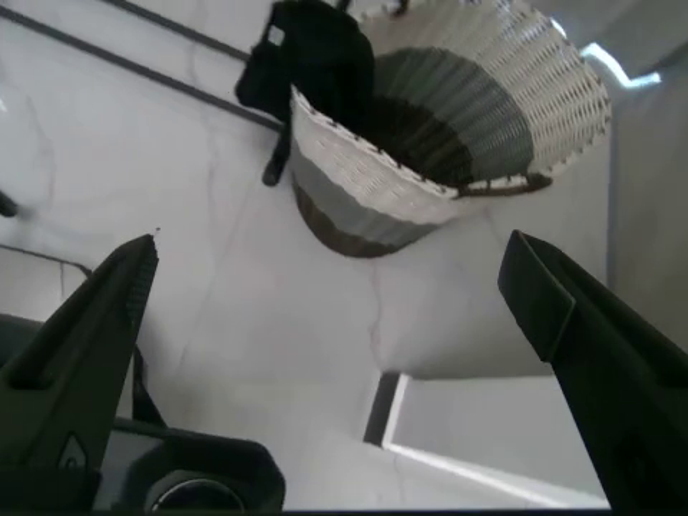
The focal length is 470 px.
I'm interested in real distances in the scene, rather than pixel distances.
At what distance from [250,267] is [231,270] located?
4.1 cm

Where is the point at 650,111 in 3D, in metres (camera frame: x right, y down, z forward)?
(0.865, -0.418, 1.398)

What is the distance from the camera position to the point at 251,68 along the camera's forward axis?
0.647m

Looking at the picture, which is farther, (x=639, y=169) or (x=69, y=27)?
(x=639, y=169)

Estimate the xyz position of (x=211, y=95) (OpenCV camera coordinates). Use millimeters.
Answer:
(-307, -376, 1039)

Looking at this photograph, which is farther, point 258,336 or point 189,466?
point 258,336

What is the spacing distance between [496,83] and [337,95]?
0.406 metres

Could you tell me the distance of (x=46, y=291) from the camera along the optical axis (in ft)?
1.982

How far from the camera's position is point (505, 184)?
0.626 meters

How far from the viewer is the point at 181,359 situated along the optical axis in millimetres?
894

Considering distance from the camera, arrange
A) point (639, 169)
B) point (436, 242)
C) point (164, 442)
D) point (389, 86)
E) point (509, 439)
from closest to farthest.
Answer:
point (164, 442) → point (509, 439) → point (389, 86) → point (436, 242) → point (639, 169)

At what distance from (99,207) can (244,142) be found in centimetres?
34.7

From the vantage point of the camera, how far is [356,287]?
1.058 meters

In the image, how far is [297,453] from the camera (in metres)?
0.930

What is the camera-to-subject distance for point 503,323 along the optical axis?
3.851 ft

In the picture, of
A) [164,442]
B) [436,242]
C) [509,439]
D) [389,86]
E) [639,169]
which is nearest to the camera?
[164,442]

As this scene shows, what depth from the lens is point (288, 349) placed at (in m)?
0.973

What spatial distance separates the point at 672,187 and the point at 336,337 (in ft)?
3.140

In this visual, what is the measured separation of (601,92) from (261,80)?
562mm

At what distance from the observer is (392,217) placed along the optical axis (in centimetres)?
75.9

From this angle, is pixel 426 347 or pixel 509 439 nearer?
pixel 509 439

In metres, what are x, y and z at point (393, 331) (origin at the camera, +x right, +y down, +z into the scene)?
(0.108, 0.166, 1.065)

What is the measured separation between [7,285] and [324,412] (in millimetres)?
635
